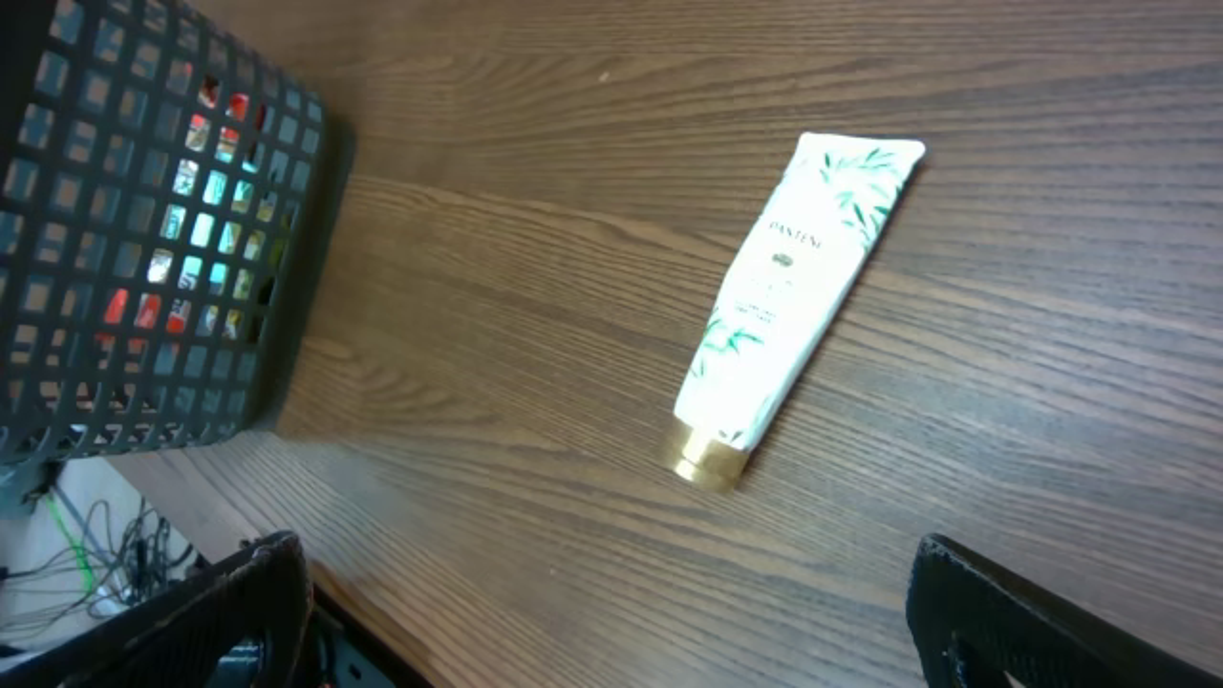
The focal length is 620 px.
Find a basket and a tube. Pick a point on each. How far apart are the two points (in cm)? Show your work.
Basket: at (176, 155), depth ≈ 47.4 cm
Tube: at (813, 237), depth ≈ 33.4 cm
Difference across the image ≈ 45.2 cm
Depth difference = 47.4 - 33.4 = 14.0 cm
Straight-line distance = √(difference across the image² + depth difference²) = √(45.2² + 14.0²) = 47.3 cm
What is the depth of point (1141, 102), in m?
0.291
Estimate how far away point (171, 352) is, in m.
0.506
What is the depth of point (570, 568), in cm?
41.3
